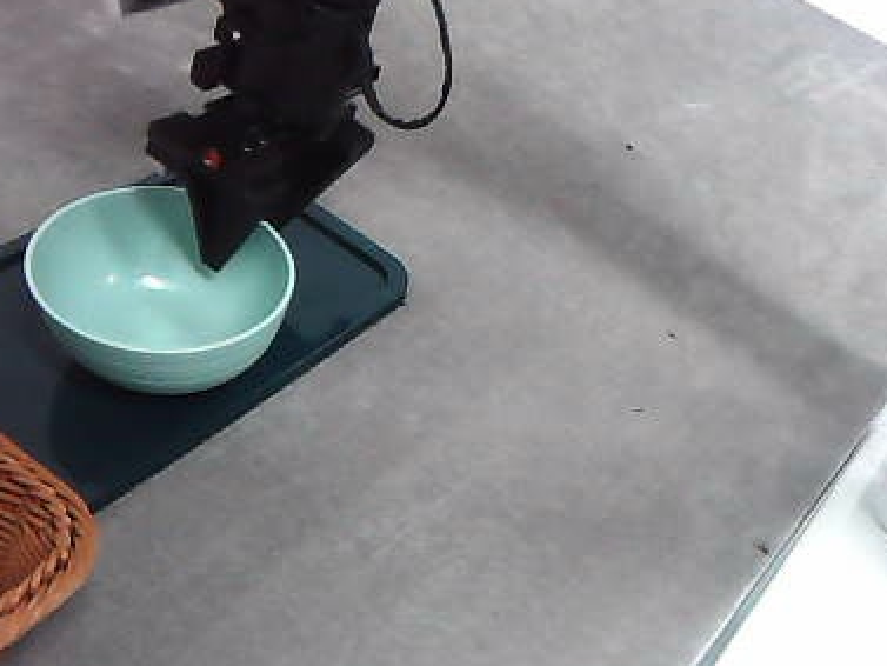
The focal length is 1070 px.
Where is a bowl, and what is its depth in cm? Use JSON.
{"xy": [121, 285], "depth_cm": 55.5}
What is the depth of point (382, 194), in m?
0.687
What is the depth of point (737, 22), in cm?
96.6
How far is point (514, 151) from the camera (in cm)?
75.1
